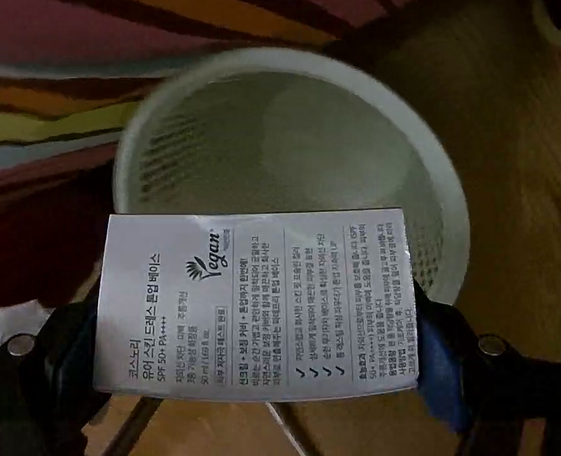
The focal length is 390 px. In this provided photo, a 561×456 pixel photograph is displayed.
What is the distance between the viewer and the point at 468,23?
339 mm

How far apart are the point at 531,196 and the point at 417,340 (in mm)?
395

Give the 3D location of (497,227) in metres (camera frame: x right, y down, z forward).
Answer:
(0.254, 0.009, 0.408)

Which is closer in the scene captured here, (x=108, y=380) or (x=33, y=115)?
(x=108, y=380)

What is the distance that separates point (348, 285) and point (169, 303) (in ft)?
0.132

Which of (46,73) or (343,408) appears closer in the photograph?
(46,73)

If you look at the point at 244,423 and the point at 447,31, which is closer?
the point at 447,31

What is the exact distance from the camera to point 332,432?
607 millimetres

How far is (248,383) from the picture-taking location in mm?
80

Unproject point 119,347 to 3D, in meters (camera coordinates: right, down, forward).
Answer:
(-0.036, 0.028, 0.081)

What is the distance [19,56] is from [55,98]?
51 millimetres

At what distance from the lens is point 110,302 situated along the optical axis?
84 millimetres

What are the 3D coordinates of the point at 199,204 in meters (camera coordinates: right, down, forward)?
(-0.074, -0.021, 0.353)

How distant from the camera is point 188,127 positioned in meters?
0.289

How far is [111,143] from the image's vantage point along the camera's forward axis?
0.299 meters

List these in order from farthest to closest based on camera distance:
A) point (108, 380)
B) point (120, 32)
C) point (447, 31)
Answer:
point (447, 31), point (120, 32), point (108, 380)

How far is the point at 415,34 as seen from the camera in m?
0.363

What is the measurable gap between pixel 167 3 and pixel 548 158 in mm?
417

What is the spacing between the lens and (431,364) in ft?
0.265

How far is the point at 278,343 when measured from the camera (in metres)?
0.082

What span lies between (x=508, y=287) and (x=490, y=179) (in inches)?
5.47

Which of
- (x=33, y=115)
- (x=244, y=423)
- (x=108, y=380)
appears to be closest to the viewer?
(x=108, y=380)

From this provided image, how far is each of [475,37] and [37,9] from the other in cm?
40.3
